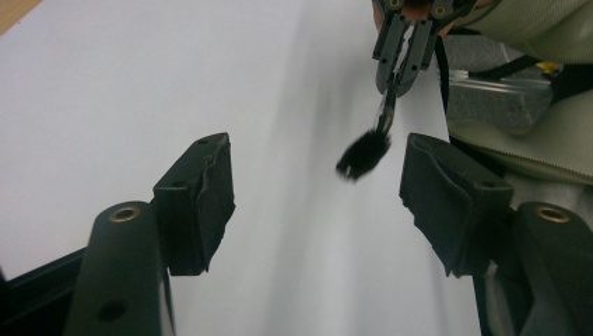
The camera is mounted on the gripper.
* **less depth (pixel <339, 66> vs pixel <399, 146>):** Pixel <399, 146>.
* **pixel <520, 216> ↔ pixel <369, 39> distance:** 330 mm.
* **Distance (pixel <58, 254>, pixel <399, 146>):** 276 mm.
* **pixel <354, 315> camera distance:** 191 mm.
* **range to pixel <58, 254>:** 212 mm.
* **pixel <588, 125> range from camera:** 259 mm.
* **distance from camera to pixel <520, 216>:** 69 mm.
